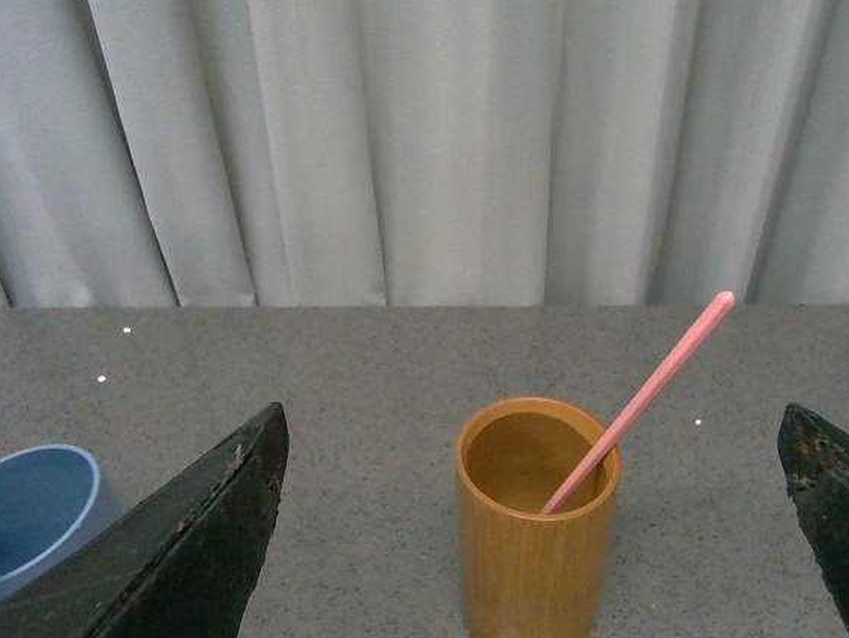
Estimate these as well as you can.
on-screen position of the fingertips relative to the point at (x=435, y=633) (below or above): Above
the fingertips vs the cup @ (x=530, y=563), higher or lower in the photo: Higher
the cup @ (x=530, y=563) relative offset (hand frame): Right 1.9 centimetres, then down 18.7 centimetres, then forward 10.3 centimetres
